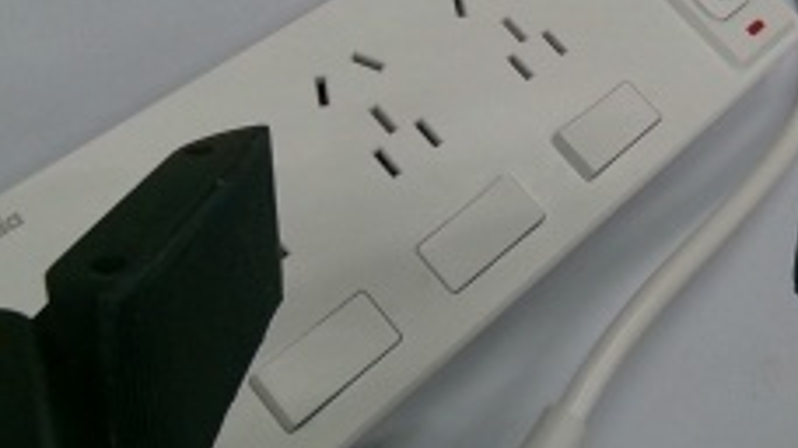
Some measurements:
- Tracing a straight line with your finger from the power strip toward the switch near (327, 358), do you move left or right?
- Left.
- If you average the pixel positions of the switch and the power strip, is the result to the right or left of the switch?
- Right.
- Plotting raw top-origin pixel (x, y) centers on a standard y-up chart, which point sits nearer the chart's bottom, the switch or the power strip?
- The power strip.
